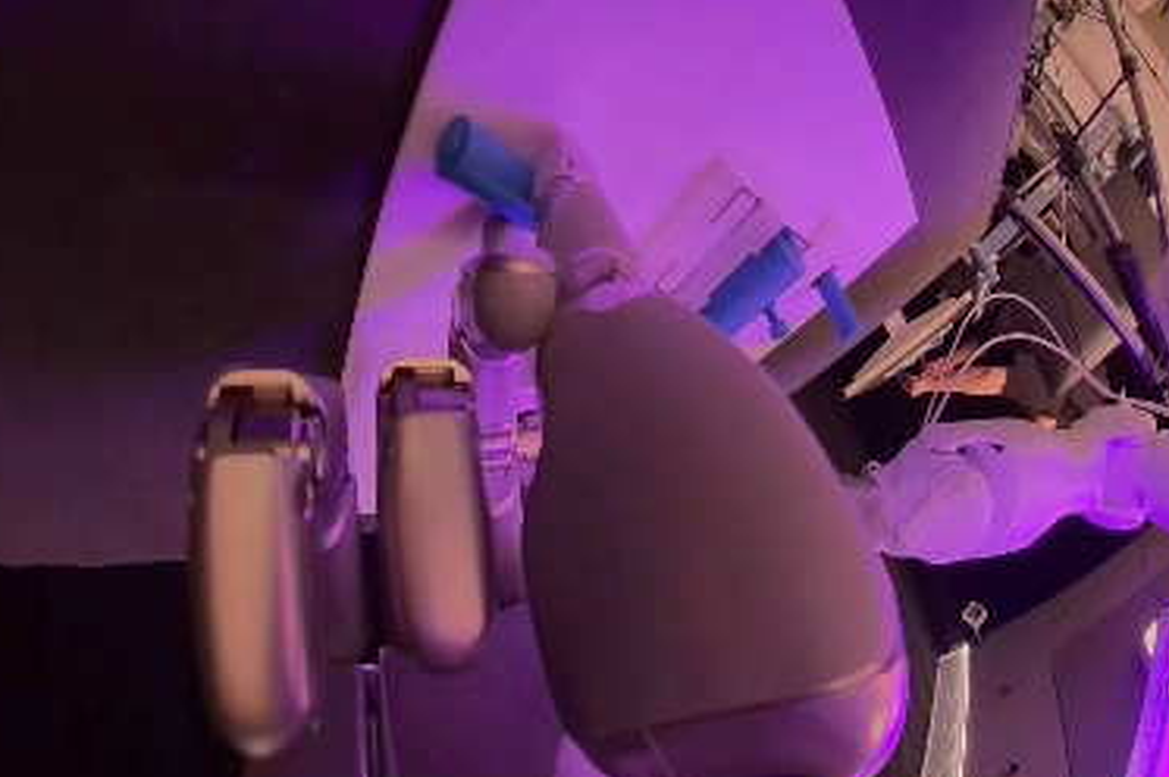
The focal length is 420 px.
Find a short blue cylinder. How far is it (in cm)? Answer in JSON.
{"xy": [487, 167], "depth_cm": 10.6}
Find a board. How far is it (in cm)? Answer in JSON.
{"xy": [669, 7], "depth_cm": 10.0}
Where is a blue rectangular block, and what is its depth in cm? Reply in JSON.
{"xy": [753, 283], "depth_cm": 19.0}
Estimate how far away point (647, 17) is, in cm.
10.0
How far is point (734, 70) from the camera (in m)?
0.124
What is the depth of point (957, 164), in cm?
26.0
